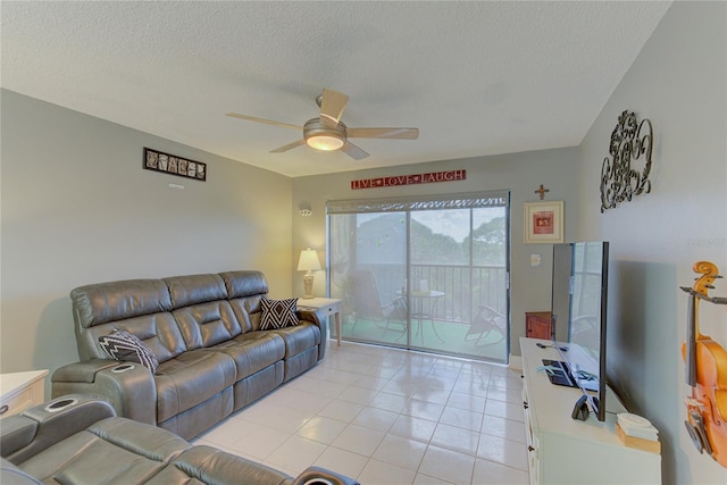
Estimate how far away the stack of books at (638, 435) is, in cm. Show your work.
Edges: (615, 426), (658, 437)
Real size ~ 18.8 cm
Apparent size = sqrt((658 - 615)**2 + (437 - 426)**2) = 44 px
Focal length ~ 310 px
Distance = focal length * real size / apparent size = 310 * 18.8 / 44 = 132.5 cm
